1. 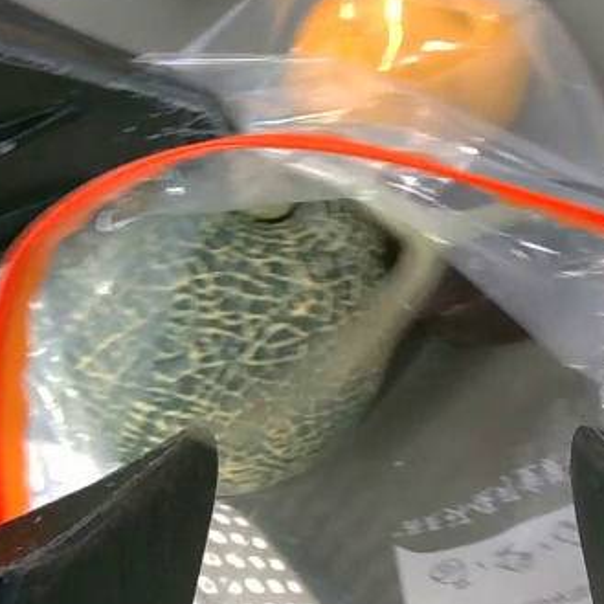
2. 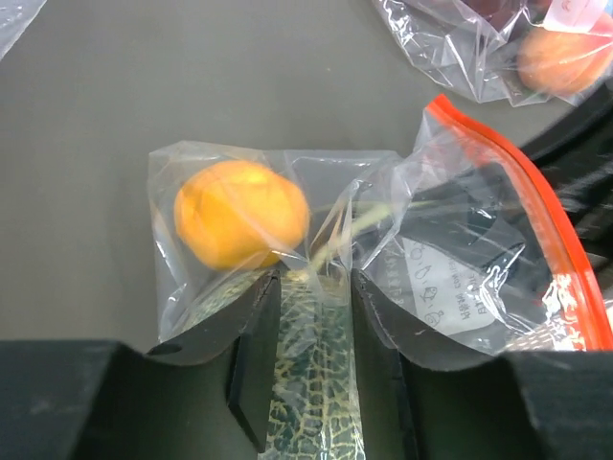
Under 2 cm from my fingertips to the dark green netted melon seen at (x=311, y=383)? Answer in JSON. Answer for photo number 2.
{"result": false}

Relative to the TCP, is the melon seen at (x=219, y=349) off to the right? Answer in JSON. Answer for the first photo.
{"result": false}

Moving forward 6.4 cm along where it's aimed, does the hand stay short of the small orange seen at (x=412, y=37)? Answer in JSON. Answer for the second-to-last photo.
{"result": true}

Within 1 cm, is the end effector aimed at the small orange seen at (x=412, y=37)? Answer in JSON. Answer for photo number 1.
{"result": false}

